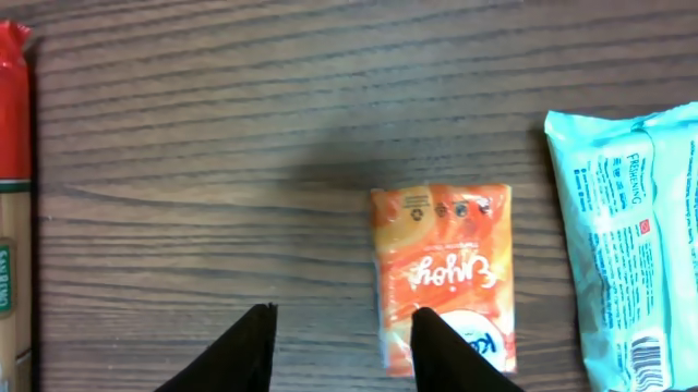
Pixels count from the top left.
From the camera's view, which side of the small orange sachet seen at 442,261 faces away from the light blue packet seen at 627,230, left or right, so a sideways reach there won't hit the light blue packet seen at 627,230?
Left.
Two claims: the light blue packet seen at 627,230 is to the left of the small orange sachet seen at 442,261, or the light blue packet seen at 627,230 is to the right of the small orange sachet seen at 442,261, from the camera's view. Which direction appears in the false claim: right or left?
Left.
